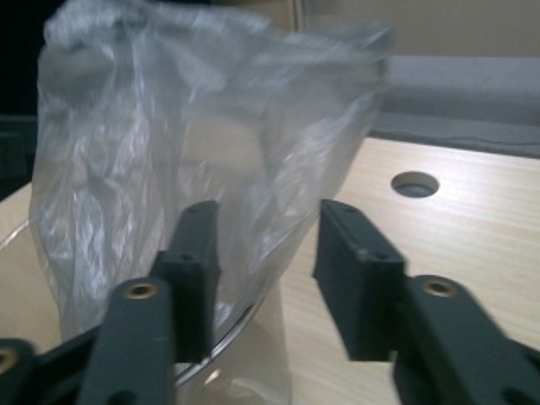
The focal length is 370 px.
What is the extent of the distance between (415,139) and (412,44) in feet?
1.281

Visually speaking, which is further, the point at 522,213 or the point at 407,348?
the point at 522,213

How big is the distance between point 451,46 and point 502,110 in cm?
48.7

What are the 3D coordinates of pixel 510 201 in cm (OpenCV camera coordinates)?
(24.1, -0.1, 39.4)

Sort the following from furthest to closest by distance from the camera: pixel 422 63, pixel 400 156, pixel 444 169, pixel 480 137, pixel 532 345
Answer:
1. pixel 422 63
2. pixel 480 137
3. pixel 400 156
4. pixel 444 169
5. pixel 532 345

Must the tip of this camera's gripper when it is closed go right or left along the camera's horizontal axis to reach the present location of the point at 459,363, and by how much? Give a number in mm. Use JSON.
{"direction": "right", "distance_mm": 29}

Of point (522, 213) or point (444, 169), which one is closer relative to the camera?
point (522, 213)

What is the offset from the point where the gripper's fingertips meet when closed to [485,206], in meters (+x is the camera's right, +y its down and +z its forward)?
(0.219, -0.002, 0.281)

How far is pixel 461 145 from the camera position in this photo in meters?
1.587

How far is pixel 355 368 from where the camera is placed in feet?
0.925

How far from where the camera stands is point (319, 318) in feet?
1.045

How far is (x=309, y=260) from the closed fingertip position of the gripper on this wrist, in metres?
0.265

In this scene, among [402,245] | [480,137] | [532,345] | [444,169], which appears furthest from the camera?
[480,137]

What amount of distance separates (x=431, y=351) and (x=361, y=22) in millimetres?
1696

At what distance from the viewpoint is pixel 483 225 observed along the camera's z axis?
1.233ft

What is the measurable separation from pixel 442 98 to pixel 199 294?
208.8cm

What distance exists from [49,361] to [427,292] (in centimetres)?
6.7

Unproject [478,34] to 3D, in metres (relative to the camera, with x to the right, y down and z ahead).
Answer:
(0.744, -0.604, 1.391)

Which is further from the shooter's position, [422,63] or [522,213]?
[422,63]

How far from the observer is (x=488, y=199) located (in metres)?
0.400

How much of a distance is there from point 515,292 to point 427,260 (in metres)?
0.067

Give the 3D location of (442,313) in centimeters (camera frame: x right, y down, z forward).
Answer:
(2.9, 1.9, 6.5)

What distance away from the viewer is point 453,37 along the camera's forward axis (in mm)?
1427

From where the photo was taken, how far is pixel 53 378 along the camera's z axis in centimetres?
5.7

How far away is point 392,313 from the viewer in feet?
0.253

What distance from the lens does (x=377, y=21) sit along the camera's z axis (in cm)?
150.3

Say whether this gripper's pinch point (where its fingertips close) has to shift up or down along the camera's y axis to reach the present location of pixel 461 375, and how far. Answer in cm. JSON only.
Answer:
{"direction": "down", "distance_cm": 1.7}
